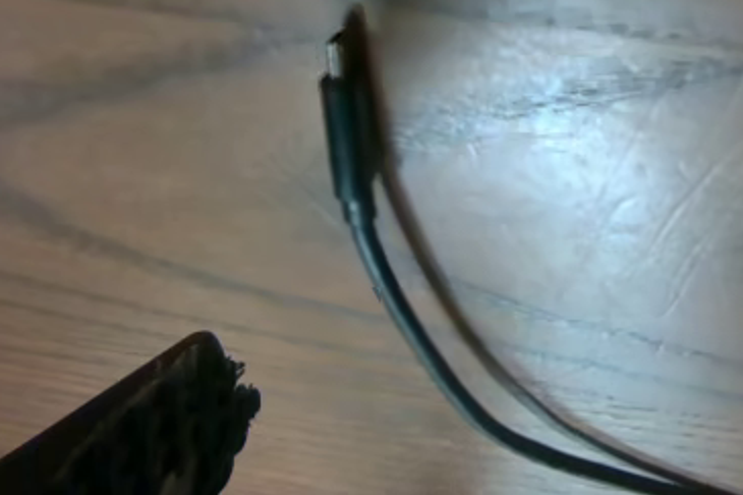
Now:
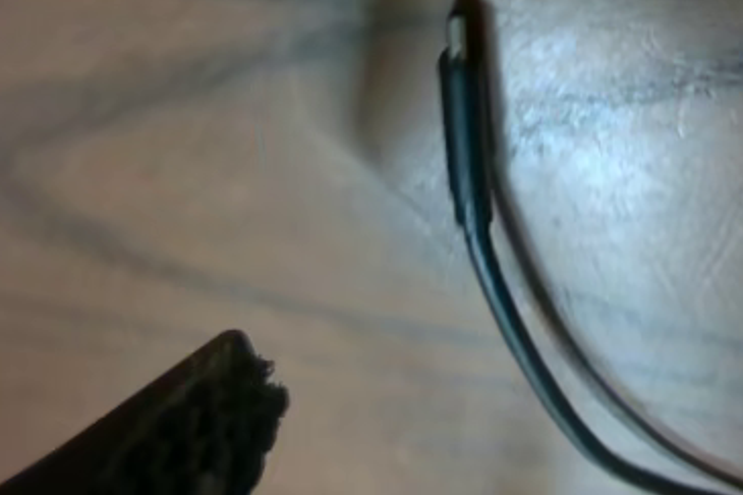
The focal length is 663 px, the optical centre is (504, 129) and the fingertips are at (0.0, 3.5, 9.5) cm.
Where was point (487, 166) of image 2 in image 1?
[373, 167]
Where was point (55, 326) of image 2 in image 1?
[12, 294]
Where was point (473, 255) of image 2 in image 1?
[360, 248]
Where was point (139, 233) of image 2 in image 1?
[84, 214]
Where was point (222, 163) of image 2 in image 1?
[155, 155]
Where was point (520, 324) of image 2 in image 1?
[413, 315]
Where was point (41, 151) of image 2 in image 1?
out of view
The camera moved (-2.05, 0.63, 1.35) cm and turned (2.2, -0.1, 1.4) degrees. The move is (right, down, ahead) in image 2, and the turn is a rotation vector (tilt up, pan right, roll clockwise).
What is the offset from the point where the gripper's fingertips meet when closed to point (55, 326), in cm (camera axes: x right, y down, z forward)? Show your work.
Match in image 1: (12, 294)
Lens distortion: small
Corrected for the turn = (12, 294) rotated by (-2.2, 0.1, -1.4) degrees = (13, 333)
Disparity in x = 13 - 55 = -42 px
Pixels from centre = 13 - 504 = -491 px
Depth = (focal length × move right - pixels from centre × move ahead) / disparity = (663 × (-2.05) - (-491) × 1.35) / (-42) = (-1359.15 - (-662.85)) / (-42) = -696.3 / (-42) = 16.6 cm
Right of the camera ≈ -11.4 cm
Down from the camera ≈ 5.0 cm
From the fingertips = (right, down, depth) - fingertips = (-11.4, 5.0, 16.6) - (0.0, 3.5, 9.5) = (-11.4, 1.5, 7.1) cm
Between the fingers? no
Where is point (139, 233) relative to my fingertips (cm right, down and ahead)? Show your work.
Match in image 1: (84, 214)
Lens distortion: small
Corrected for the turn = (84, 214) rotated by (-2.2, 0.1, -1.4) degrees = (86, 250)
Disparity in x = 86 - 139 = -53 px
Pixels from centre = 86 - 504 = -418 px
Depth = (focal length × move right - pixels from centre × move ahead) / disparity = (663 × (-2.05) - (-418) × 1.35) / (-53) = (-1359.15 - (-564.3)) / (-53) = -794.85 / (-53) = 15.0 cm
Right of the camera = (x - centre x) × depth / focal length = (139 - 504) × 15.0 / 663 = -8.3 cm
Down from the camera = (y - centre y) × depth / focal length = (233 - 129) × 15.0 / 663 = 2.4 cm
From the fingertips = (right, down, depth) - fingertips = (-8.3, 2.4, 15.0) - (0.0, 3.5, 9.5) = (-8.3, -1.1, 5.5) cm
Between the fingers? no
